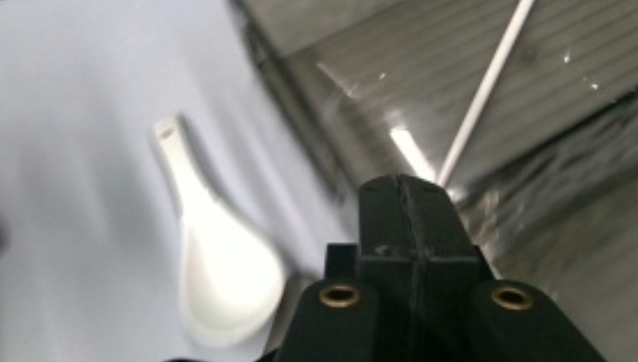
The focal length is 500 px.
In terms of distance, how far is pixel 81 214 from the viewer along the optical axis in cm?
25.1

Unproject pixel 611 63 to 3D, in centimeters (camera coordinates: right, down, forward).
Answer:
(14.9, -6.0, 24.3)

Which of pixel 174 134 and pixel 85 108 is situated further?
pixel 85 108

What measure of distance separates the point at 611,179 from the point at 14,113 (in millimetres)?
313

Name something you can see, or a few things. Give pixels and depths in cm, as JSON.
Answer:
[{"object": "white stick", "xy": [504, 53], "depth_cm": 25.5}]

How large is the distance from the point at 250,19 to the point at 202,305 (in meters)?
0.12

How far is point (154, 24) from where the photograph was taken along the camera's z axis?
1.027ft

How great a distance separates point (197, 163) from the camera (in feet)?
0.82

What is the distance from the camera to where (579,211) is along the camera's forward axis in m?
0.20

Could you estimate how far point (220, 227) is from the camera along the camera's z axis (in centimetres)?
23.4

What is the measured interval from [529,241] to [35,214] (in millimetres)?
235

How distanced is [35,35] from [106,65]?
0.06 meters

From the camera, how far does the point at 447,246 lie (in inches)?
3.16

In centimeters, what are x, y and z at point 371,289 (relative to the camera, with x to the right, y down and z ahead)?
(0.8, 1.6, 7.3)

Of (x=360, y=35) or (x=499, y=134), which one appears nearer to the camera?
(x=499, y=134)

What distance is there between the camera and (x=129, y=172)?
25.9cm

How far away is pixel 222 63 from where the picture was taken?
0.29m

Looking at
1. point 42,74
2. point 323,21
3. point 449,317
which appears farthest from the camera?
point 42,74
